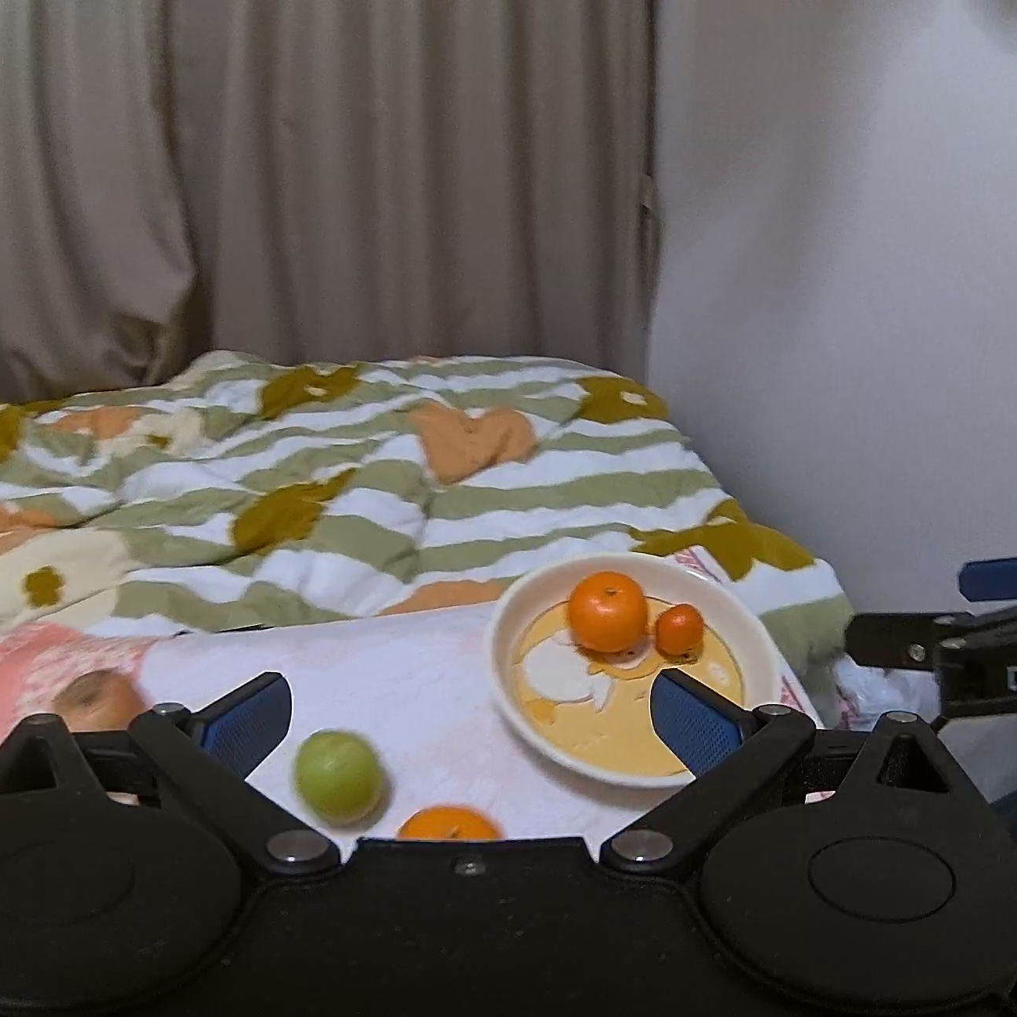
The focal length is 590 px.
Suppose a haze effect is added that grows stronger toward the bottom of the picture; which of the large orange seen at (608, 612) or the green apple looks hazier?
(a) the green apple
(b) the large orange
a
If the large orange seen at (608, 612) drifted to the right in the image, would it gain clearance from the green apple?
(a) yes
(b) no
a
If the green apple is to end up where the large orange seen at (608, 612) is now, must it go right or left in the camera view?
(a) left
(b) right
b
